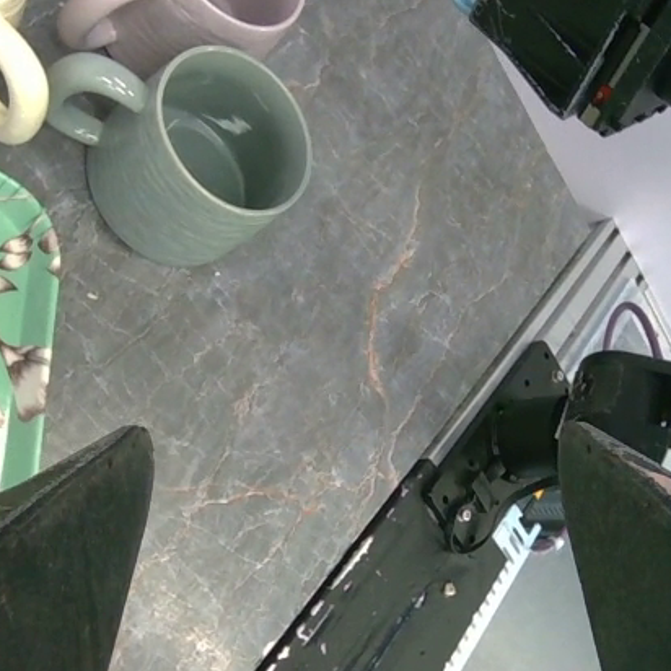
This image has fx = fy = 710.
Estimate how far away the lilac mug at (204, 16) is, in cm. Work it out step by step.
True size: about 12.7 cm
Endpoints: (59, 16), (297, 16)
Size in the image = 297 - 59 = 238 px
Depth = focal length * true size / size in the image = 710 * 12.7 / 238 = 37.9 cm
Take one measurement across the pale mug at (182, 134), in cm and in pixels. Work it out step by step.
True size: about 11.7 cm
Endpoints: (89, 187), (278, 80)
Size in the image = sqrt((278 - 89)^2 + (187 - 80)^2) = 217 px
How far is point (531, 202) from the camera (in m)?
0.661
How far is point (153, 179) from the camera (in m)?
0.346
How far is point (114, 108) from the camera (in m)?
0.391
